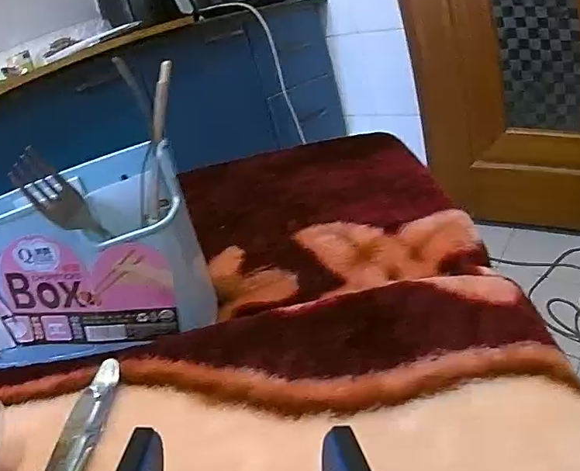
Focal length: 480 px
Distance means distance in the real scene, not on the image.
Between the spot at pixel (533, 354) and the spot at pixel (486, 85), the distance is 49.5 inches.
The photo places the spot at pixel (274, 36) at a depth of 52.6 inches.
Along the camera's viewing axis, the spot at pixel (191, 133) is 45.0 inches out.
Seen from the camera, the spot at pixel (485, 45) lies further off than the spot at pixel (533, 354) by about 39.3 inches.
